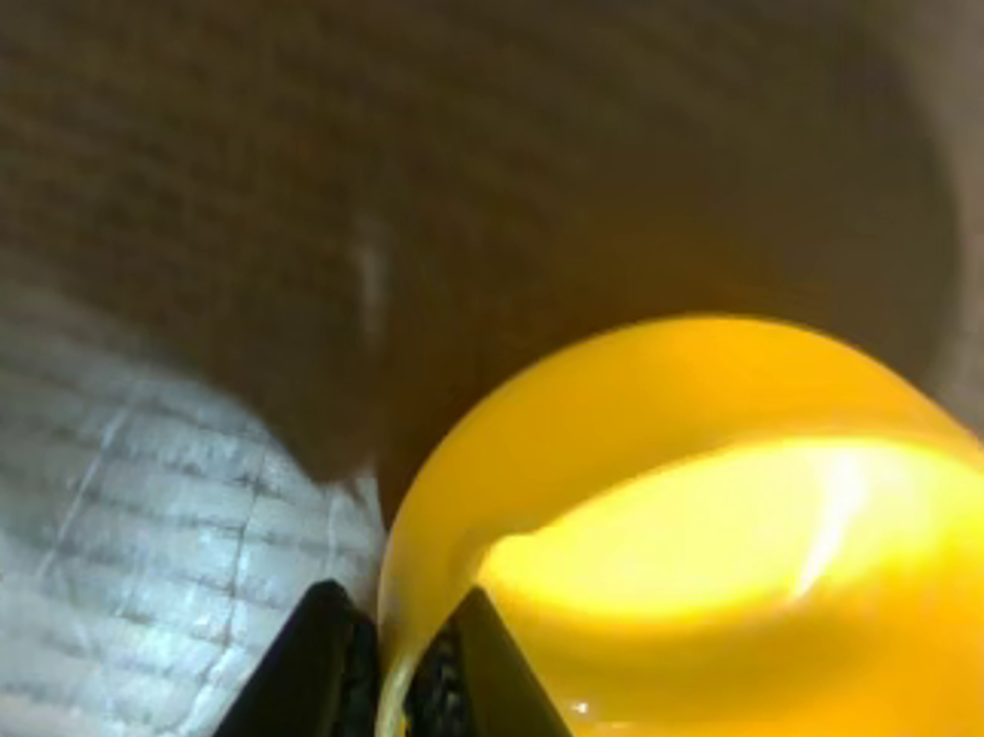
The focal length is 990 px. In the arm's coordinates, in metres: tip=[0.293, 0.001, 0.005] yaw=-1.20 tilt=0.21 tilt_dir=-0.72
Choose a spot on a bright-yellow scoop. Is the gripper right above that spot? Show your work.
Bright-yellow scoop: at (781, 574)
Going straight down, the gripper lands at: (364, 545)
Offset right in the image ≈ 0.046 m
Offset up in the image ≈ -0.002 m
Image right, in the arm's axes = (cos(yaw), sin(yaw)) = (cos(-1.20), sin(-1.20)) = (0.362, -0.932)
Image up, in the arm's axes = (-sin(yaw), cos(yaw)) = (0.932, 0.362)
Move = offset right · image right + offset up · image up = 0.046 · (0.362, -0.932) + (-0.002) · (0.932, 0.362) = (0.015, -0.044) m
New position = tip + move = (0.293, 0.001) + (0.015, -0.044) = (0.308, -0.043) m
Length of the move = √(0.015² + (-0.044)²) = 0.046 m
Lined up (within 0.02 m)? 0.046 ≥ 0.02, so no
